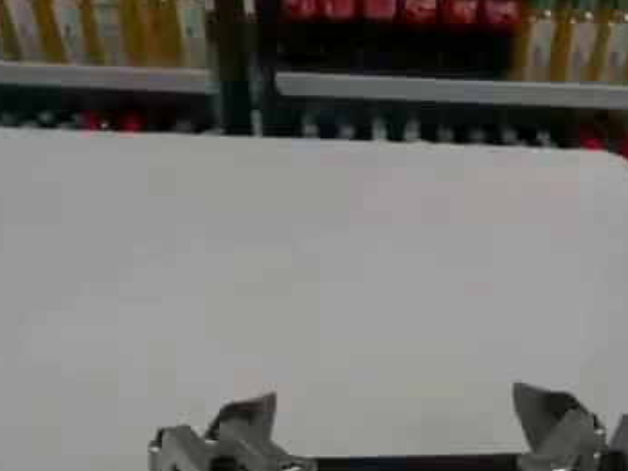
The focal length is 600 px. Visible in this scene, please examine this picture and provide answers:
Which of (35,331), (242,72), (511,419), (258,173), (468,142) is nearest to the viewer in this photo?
(511,419)

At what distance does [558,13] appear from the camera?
103.8cm

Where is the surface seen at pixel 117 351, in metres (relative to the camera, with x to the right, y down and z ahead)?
(-0.110, 0.066, 0.348)

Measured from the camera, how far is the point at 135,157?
1.967 ft

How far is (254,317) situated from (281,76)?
0.80 metres

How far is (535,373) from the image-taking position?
1.063 feet

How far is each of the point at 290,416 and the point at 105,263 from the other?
0.20m

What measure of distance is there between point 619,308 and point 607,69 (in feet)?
2.75

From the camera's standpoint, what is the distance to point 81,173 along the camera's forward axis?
56.5 cm

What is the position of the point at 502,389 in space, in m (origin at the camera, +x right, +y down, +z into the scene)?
(0.104, 0.084, 0.313)

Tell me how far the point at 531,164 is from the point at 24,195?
46.6cm

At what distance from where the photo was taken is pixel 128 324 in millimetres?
370

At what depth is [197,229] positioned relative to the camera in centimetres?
47.6

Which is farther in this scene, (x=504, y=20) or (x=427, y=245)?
(x=504, y=20)

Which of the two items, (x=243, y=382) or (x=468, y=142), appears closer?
(x=243, y=382)

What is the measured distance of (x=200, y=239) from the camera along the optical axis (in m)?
0.46

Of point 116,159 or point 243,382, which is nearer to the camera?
point 243,382

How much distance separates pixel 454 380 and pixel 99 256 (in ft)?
0.87

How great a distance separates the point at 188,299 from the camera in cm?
39.3

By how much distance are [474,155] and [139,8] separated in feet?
2.48

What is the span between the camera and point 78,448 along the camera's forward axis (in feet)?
0.94

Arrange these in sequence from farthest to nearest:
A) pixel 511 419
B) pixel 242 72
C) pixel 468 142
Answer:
1. pixel 468 142
2. pixel 242 72
3. pixel 511 419

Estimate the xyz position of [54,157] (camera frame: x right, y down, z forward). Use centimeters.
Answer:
(-24.1, -7.2, 59.8)
